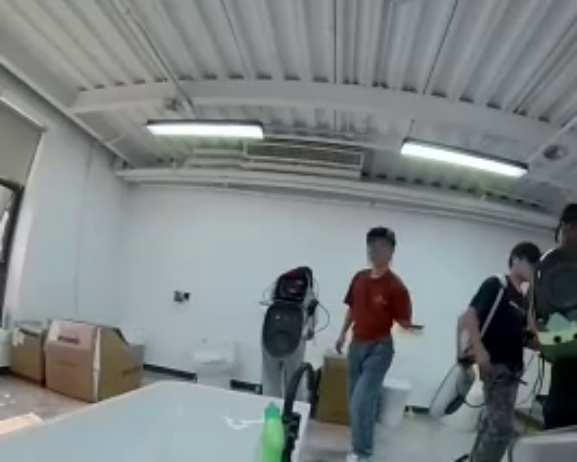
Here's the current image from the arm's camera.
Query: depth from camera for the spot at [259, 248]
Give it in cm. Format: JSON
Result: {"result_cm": 392.4}
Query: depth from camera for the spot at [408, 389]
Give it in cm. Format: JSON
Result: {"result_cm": 272.4}
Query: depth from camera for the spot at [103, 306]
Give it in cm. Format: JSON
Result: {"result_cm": 379.5}
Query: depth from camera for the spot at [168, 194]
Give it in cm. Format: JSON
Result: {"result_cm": 431.5}
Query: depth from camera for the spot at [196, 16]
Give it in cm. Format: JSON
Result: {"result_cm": 212.0}
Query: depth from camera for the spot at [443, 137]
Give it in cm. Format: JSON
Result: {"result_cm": 296.2}
